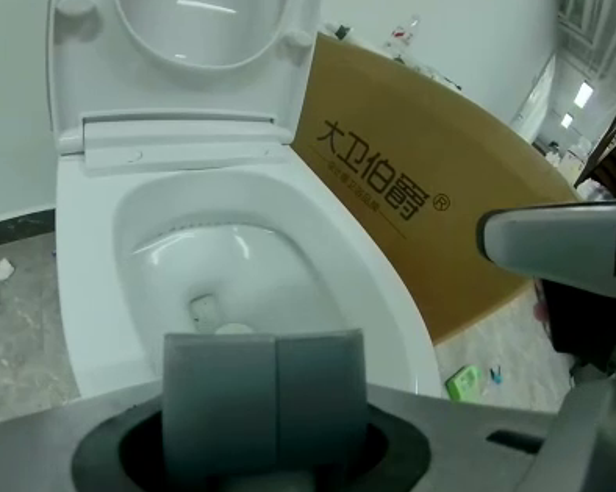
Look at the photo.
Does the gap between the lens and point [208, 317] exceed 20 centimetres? yes
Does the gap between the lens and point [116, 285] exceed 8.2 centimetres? yes
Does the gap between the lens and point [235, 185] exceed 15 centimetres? yes
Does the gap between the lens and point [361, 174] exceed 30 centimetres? yes
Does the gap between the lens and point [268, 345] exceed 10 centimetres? no
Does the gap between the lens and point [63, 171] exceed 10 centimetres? yes
